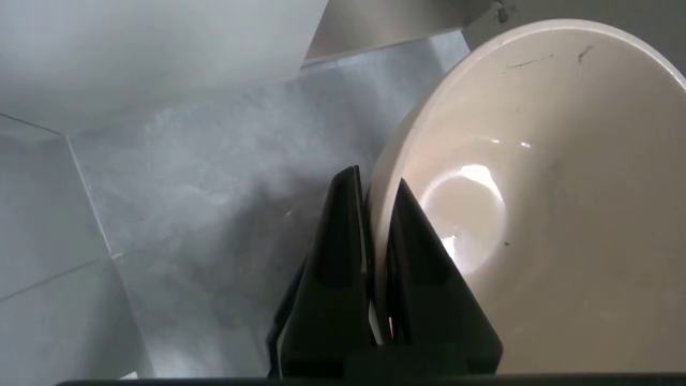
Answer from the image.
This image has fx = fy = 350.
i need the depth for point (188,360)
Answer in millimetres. 703 mm
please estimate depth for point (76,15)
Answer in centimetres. 29.8 cm
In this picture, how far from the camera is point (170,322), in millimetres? 693 mm
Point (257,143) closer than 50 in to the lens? yes
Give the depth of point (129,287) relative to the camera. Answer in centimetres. 67.1 cm
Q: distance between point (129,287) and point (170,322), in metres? 0.104 m
